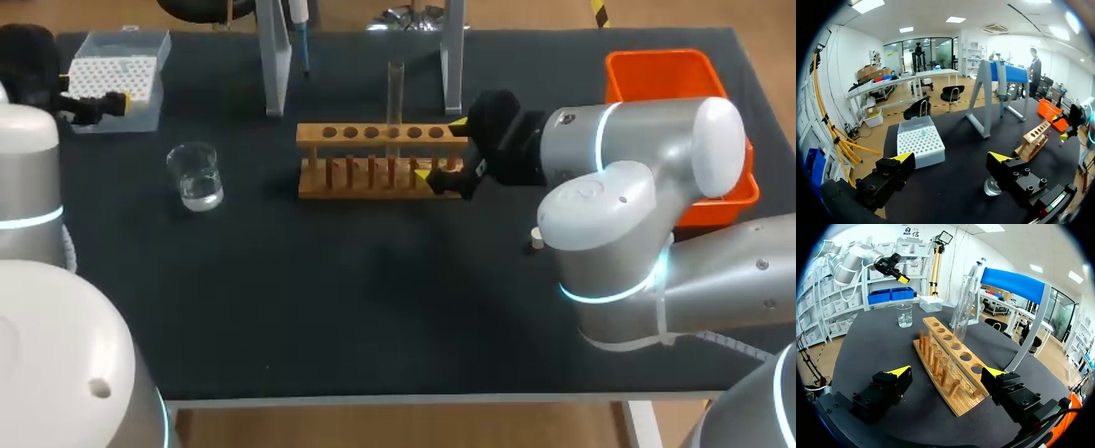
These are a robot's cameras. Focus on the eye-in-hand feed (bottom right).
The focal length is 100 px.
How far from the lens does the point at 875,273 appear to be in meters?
1.009

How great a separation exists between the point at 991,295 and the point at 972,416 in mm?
2131

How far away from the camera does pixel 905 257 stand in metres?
1.267

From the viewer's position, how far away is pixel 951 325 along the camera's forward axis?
0.413 metres

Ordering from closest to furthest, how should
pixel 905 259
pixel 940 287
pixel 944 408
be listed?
pixel 944 408 < pixel 905 259 < pixel 940 287

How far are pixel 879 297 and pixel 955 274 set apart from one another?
2.036 m

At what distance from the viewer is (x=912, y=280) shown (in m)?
1.930

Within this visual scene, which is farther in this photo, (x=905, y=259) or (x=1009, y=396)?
(x=905, y=259)

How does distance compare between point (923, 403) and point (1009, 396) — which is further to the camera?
point (923, 403)

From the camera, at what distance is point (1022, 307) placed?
13.953 feet

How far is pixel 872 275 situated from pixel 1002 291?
3296mm

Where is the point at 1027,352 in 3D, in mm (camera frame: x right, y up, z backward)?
(355, -85, -322)

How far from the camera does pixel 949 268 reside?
2195 millimetres

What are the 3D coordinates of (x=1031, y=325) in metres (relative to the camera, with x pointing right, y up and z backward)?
(2.462, 0.219, -2.096)

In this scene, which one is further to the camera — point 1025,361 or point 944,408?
point 1025,361

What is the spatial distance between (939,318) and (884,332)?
27.0 centimetres

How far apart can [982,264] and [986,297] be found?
5.627 feet

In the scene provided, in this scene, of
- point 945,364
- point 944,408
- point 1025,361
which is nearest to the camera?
point 944,408

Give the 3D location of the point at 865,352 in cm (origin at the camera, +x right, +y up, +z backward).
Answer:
(-25.6, -6.1, -22.4)

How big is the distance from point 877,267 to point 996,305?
3264 millimetres

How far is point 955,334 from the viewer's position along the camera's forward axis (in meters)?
0.168

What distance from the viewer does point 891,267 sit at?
0.314 meters

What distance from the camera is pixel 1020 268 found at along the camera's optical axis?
133.67 inches
